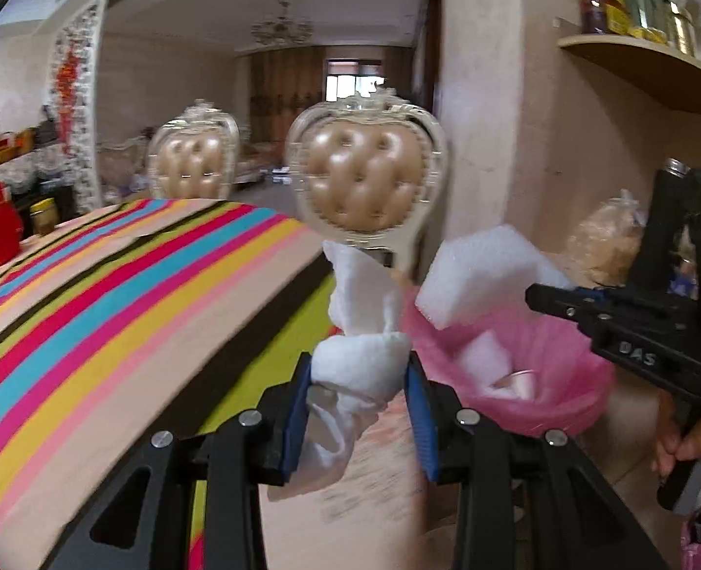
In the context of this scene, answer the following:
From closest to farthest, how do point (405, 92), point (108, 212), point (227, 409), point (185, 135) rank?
point (227, 409)
point (108, 212)
point (185, 135)
point (405, 92)

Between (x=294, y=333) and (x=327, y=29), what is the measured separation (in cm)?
488.9

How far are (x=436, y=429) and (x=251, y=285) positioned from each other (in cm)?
32.6

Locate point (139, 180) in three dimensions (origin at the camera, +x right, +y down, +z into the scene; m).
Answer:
(-2.212, -1.086, 2.452)

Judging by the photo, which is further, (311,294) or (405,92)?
(405,92)

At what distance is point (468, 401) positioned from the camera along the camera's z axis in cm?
19.5

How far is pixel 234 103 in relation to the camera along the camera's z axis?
471.4 centimetres

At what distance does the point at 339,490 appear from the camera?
0.152m

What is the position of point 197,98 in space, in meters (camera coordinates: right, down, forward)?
(-2.441, -2.936, 3.649)

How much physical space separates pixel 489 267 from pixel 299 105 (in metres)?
5.693

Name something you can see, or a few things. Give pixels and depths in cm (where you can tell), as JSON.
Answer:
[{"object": "pink-lined bin", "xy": [555, 357]}, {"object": "wall shelf", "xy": [653, 68]}, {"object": "crumpled white tissue", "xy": [360, 308], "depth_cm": 11.5}, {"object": "red container", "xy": [0, 225]}, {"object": "striped cloth", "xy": [140, 283], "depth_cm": 35.7}]

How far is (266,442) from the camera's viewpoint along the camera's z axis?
71 mm

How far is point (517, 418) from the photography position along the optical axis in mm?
182

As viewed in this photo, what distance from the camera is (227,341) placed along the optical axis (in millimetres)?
269

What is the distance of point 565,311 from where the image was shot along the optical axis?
0.492 ft

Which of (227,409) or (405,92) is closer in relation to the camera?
(227,409)

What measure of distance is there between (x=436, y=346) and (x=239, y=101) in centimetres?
619.6

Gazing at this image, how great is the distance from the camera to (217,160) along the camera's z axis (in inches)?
44.81
